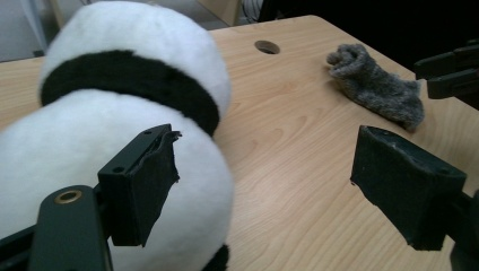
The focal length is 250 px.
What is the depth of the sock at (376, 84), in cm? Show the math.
Physical size ≈ 16.5 cm
Opposite edges: (329, 55), (424, 115)
Apparent size = √((424 − 329)² + (115 − 55)²) = 112 px
Distance from the camera = focal length × physical size ÷ apparent size = 250 × 16.5 ÷ 112 = 36.8 cm
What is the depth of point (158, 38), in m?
0.159
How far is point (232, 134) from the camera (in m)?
0.284
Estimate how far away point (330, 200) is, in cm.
25.1
